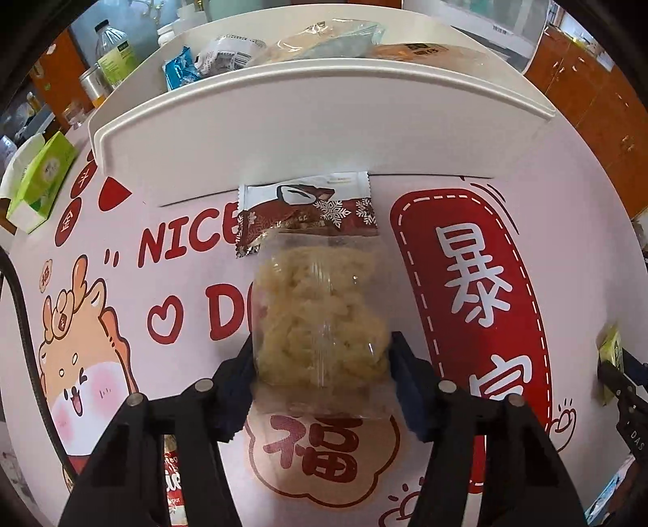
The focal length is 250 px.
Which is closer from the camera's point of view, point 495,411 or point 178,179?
point 495,411

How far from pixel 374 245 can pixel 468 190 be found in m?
0.103

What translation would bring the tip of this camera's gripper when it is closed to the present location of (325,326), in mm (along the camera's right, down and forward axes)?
(2, -14, -31)

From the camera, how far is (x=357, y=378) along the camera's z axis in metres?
0.097

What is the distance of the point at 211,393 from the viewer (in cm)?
7.3

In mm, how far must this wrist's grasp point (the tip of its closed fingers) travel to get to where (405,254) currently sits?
68

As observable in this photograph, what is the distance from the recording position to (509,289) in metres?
0.131

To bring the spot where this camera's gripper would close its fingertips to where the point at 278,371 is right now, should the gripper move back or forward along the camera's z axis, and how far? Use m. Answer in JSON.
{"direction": "back", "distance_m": 0.036}

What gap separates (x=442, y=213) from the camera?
0.493ft

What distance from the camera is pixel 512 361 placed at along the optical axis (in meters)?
0.115

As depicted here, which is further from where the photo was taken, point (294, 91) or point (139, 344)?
point (139, 344)

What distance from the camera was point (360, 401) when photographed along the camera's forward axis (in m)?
0.102

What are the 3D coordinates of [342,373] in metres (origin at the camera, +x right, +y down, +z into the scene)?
(0.008, 0.040, 0.096)

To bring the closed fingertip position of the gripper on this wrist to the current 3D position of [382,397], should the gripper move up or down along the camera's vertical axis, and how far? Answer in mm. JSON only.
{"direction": "down", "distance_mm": 24}

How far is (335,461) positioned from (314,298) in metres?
0.087

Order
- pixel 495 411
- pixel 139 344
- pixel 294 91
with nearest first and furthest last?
pixel 495 411, pixel 294 91, pixel 139 344

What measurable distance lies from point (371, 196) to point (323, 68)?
0.296 ft

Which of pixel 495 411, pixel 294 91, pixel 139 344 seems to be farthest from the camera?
pixel 139 344

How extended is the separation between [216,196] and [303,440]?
0.532 ft

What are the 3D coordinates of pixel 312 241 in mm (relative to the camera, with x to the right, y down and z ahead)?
(-5, -16, 120)

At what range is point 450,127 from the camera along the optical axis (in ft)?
0.362

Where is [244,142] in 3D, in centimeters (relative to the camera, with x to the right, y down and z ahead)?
(-4.1, -7.0, 11.4)

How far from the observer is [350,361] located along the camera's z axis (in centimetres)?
9.7

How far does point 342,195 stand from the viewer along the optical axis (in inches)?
5.60

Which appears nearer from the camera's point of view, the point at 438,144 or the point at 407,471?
the point at 407,471

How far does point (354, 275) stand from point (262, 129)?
86mm

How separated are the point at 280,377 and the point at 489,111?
0.172 m
